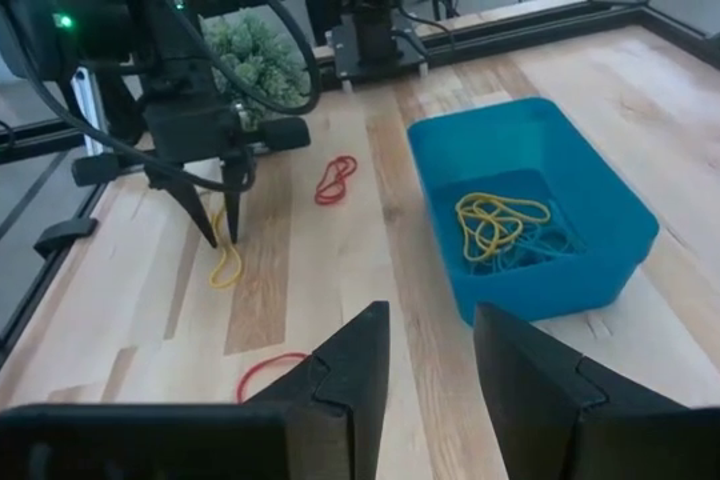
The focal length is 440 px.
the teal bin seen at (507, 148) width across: 5.7 in.
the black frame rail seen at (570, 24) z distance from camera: 23.6 in.
